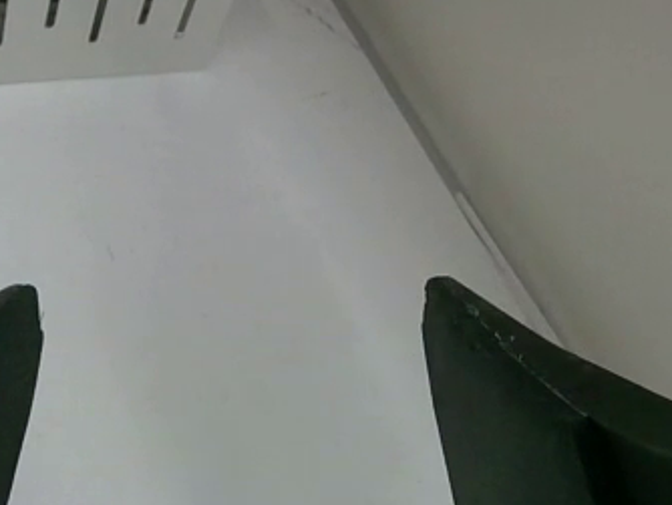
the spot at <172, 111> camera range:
55cm
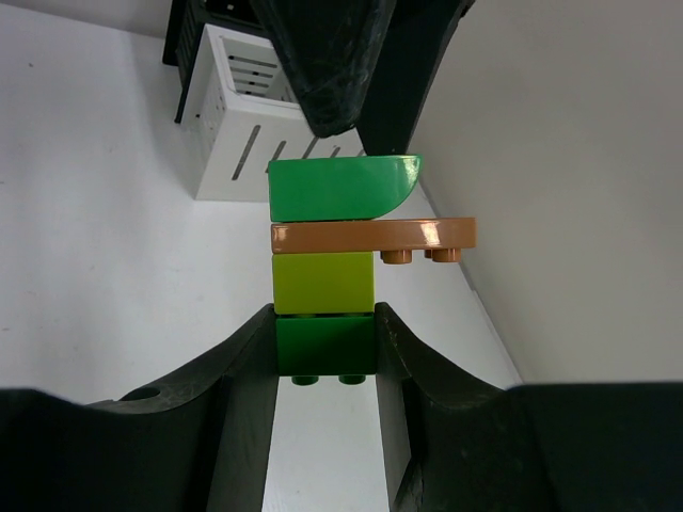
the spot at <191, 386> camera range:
8cm
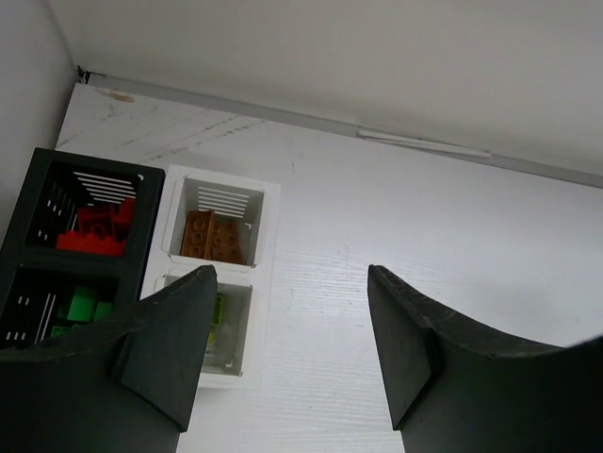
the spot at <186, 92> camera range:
52cm
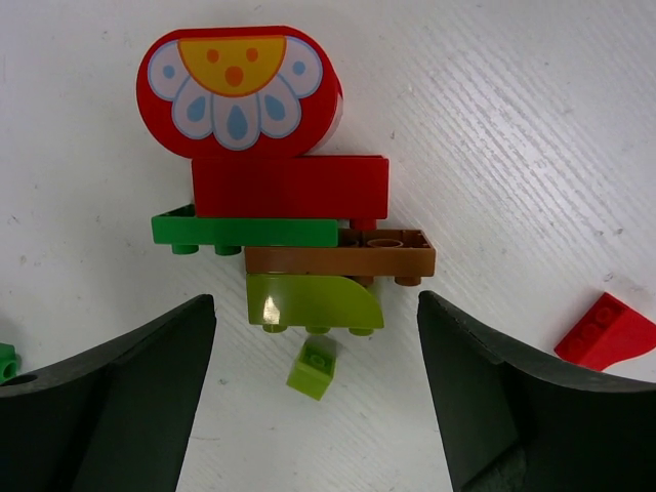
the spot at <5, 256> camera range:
18cm
